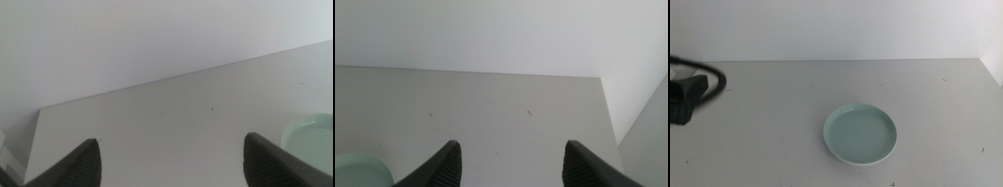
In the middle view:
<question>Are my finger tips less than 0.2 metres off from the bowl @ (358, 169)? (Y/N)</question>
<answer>N</answer>
